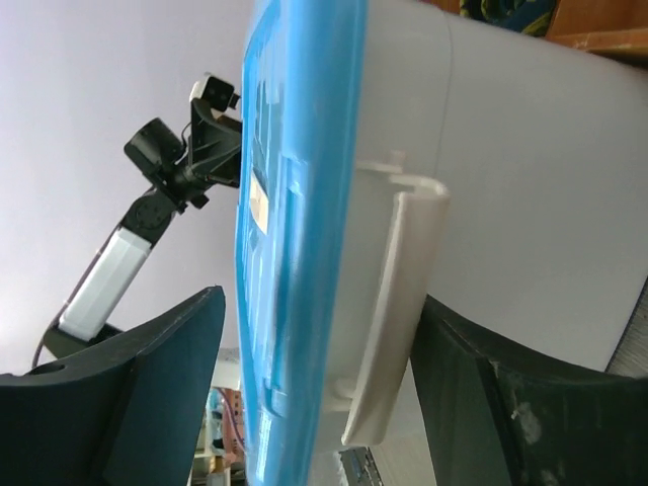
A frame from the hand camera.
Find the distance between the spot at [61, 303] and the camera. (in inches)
33.7 in.
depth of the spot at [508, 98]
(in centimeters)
13.1 cm.
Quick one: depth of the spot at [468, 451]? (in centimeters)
8.5 cm.
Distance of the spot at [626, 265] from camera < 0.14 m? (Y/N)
N.
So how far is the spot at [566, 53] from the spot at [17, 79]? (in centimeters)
85.9 cm.
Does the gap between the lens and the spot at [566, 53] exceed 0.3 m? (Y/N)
N.
